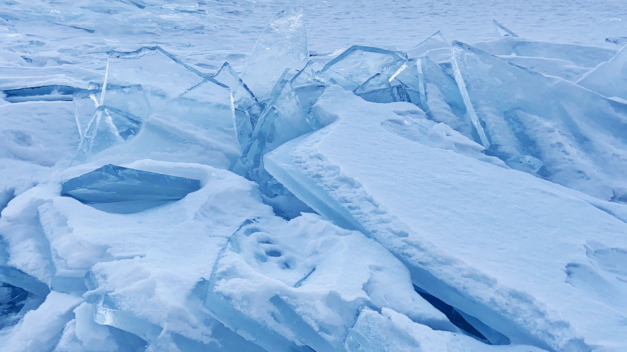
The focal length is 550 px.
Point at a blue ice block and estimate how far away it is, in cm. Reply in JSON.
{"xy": [127, 189], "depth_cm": 209.2}
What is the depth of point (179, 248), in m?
1.84
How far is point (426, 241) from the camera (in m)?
1.77
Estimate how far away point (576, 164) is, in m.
2.40
